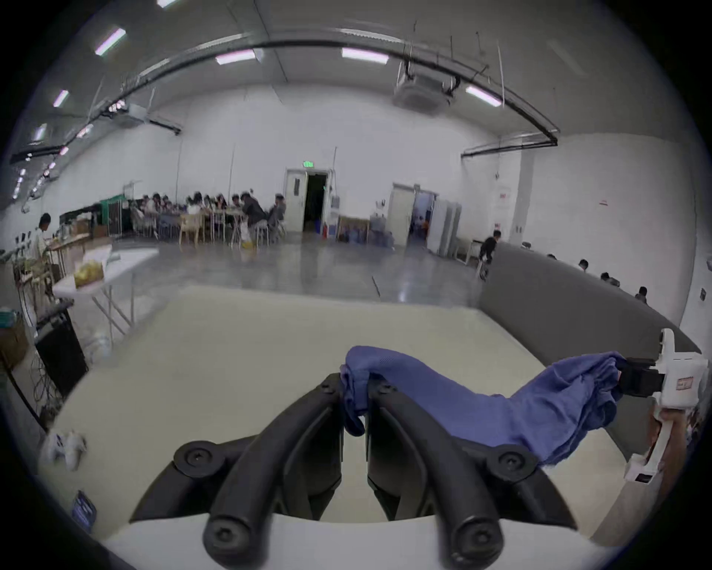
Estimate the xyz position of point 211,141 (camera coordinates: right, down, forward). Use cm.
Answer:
(-501.3, -500.2, 500.2)

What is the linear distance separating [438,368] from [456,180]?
26.351 feet

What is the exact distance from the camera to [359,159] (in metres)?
6.116

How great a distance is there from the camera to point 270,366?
640 mm

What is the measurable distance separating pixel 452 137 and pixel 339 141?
4149 mm

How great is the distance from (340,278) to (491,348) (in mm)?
2546

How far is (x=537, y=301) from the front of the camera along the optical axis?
848 millimetres

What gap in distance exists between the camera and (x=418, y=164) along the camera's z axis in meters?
6.337

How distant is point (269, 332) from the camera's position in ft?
2.663

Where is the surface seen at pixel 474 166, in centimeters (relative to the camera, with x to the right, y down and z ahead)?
(454.8, -462.6, 644.6)

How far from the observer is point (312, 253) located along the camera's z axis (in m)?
4.465

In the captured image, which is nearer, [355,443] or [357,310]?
[355,443]

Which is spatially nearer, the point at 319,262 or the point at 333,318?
the point at 333,318

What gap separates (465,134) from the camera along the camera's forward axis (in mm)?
5915

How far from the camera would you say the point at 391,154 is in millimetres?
6141

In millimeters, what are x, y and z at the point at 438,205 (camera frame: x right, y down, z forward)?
(2796, -2749, 6505)

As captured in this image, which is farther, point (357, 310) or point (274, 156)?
point (274, 156)

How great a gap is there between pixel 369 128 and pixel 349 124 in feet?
2.245

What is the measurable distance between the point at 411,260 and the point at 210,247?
491.2 centimetres

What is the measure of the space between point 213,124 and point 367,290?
787.4cm

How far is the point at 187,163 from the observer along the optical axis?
508.2 centimetres

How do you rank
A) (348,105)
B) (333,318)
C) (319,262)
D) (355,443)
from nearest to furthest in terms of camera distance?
(355,443) < (333,318) < (319,262) < (348,105)

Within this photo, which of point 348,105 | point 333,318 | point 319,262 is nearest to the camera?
point 333,318
